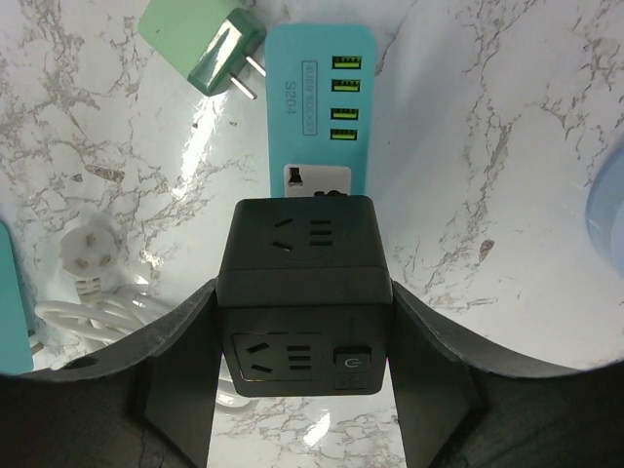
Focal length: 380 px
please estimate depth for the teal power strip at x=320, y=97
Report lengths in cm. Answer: About 17.2cm.
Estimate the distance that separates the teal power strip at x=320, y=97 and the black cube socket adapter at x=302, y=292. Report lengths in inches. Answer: About 3.7in.
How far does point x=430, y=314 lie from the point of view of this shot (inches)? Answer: About 4.1in.
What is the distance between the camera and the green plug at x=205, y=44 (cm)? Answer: About 17.1cm.
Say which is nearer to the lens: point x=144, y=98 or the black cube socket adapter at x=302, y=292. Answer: The black cube socket adapter at x=302, y=292.
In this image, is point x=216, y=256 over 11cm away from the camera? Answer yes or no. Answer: Yes.
